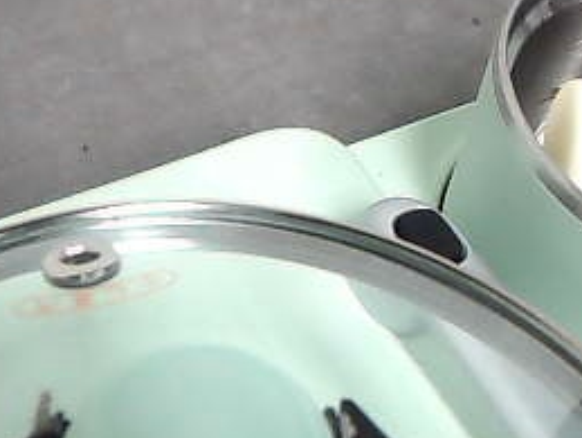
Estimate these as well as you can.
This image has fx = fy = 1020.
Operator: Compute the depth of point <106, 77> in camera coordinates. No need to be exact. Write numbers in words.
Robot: Fifty centimetres.
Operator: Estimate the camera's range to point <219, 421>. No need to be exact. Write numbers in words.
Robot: Ten centimetres.
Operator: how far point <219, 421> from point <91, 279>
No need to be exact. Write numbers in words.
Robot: Seven centimetres.
